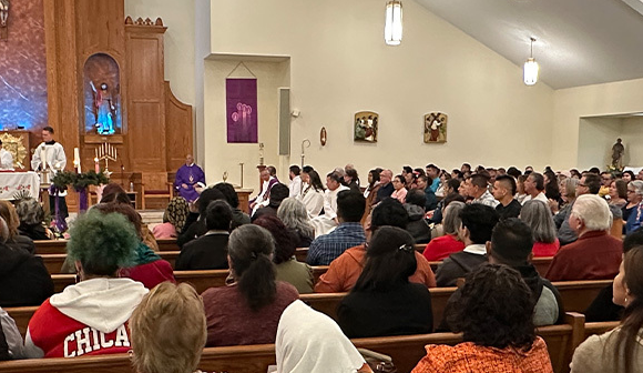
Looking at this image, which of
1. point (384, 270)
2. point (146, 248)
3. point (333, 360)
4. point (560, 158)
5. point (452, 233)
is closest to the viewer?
point (333, 360)

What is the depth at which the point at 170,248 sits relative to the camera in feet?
19.4

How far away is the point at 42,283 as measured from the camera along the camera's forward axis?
11.5 feet

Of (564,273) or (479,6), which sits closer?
(564,273)

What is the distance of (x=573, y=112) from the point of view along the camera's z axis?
1450cm

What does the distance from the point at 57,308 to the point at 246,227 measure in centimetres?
77

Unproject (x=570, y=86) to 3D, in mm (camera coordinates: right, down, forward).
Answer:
(4636, -1843, 14561)

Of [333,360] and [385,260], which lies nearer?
[333,360]

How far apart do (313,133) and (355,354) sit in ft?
37.8

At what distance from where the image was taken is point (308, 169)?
33.4 feet

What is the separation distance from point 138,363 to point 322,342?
0.47 metres

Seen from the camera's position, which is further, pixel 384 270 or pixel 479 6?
pixel 479 6

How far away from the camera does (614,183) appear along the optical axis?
887 cm

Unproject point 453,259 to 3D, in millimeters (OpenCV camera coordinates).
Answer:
(690, 385, 3974)

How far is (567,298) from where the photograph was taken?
4032 millimetres

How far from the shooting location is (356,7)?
13511mm

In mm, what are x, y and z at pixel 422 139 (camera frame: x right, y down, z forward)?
(1866, -848, 14242)

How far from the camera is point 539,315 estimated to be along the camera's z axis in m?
3.06

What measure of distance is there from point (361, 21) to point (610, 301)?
10735mm

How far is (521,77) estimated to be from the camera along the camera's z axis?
1463 centimetres

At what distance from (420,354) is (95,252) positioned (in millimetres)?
1287

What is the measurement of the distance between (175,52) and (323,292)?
33.1ft

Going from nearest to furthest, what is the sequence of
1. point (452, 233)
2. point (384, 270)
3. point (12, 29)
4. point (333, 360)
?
point (333, 360) < point (384, 270) < point (452, 233) < point (12, 29)
